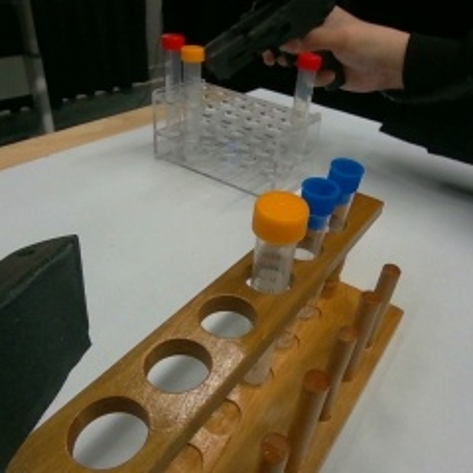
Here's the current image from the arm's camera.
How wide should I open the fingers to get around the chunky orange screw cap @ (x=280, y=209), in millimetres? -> 20 millimetres.
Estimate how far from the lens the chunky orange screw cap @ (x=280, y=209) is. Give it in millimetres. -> 157 millimetres.
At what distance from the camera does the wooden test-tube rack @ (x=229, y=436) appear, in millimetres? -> 198 millimetres.
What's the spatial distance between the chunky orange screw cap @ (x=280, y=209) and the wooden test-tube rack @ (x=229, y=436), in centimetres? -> 11.3 centimetres.
